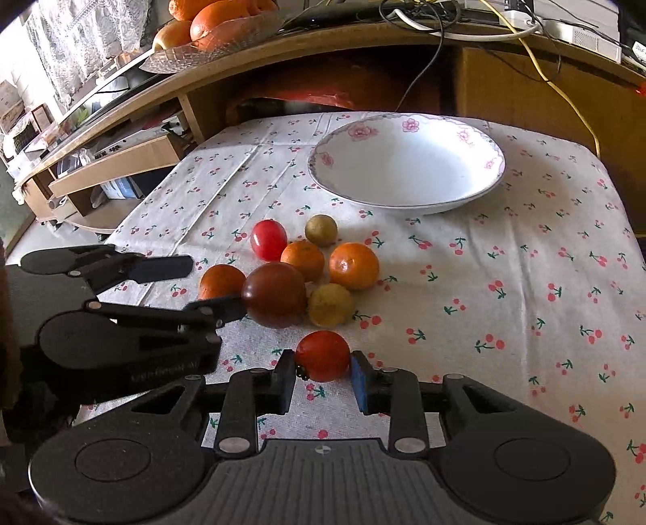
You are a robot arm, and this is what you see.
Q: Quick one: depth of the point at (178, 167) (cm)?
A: About 38 cm.
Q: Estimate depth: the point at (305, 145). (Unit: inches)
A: Depth: 14 in.
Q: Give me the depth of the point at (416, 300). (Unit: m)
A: That's 0.19 m.
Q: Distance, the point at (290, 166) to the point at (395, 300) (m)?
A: It comes to 0.22 m.
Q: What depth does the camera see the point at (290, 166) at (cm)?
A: I'd estimate 32 cm.
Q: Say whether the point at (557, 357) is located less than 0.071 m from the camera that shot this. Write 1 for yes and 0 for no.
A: 0
